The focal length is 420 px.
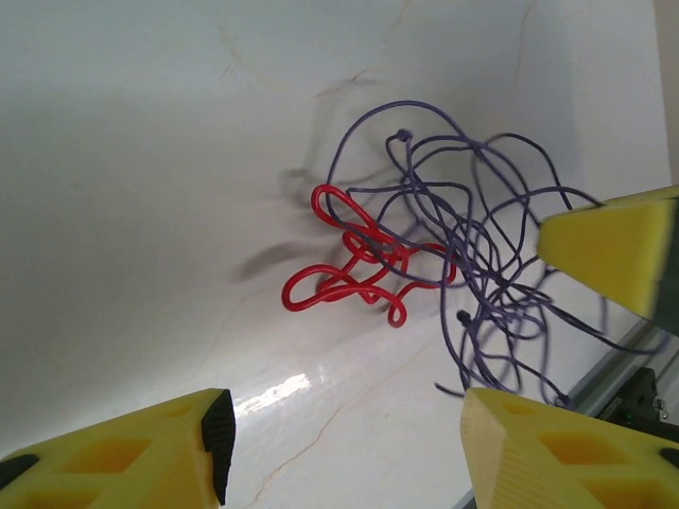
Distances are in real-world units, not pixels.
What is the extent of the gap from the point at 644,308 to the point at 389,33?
0.160 metres

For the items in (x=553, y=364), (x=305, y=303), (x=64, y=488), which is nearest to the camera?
(x=64, y=488)

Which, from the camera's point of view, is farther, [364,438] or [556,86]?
[556,86]

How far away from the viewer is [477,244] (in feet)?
0.788

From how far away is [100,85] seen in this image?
125 millimetres

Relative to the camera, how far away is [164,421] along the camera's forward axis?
75mm

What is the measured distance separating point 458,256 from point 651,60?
39.7 cm

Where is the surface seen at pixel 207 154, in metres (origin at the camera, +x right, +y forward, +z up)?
(-0.046, 0.145, 0.035)

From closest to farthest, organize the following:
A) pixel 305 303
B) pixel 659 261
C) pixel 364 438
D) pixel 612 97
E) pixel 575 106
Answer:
pixel 659 261, pixel 305 303, pixel 364 438, pixel 575 106, pixel 612 97

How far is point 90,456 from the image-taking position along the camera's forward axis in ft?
0.221

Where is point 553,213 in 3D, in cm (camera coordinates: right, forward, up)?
(15.3, 29.7, 2.9)

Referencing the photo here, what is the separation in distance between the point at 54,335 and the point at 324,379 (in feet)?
0.319

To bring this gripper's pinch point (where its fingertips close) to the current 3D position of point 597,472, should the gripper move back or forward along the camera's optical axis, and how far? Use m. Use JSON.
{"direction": "back", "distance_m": 0.035}

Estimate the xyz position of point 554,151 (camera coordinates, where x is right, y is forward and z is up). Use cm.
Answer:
(15.5, 30.0, 7.4)

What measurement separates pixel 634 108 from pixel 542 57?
183mm

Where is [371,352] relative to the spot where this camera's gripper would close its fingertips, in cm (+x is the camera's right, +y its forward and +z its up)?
(1.3, 9.6, -1.0)

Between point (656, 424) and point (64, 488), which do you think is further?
point (656, 424)

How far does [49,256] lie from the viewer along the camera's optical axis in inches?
4.59

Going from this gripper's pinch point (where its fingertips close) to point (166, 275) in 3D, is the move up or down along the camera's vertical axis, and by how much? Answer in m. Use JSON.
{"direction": "up", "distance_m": 0.028}

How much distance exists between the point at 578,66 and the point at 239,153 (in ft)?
1.014

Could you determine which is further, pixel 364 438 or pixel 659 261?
pixel 364 438

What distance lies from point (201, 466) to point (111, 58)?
0.120 meters

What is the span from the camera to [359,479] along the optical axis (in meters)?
0.183

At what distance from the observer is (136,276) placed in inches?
5.12

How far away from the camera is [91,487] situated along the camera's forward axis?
2.34 inches

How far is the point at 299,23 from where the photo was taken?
169 millimetres

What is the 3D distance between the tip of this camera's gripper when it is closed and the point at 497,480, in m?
0.033
